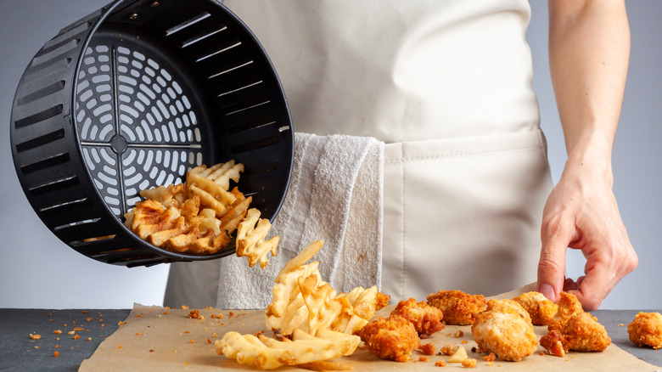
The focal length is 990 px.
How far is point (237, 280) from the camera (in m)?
1.200
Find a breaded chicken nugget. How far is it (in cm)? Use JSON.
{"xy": [574, 329], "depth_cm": 93.0}
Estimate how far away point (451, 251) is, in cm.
120.4
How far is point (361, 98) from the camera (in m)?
1.201
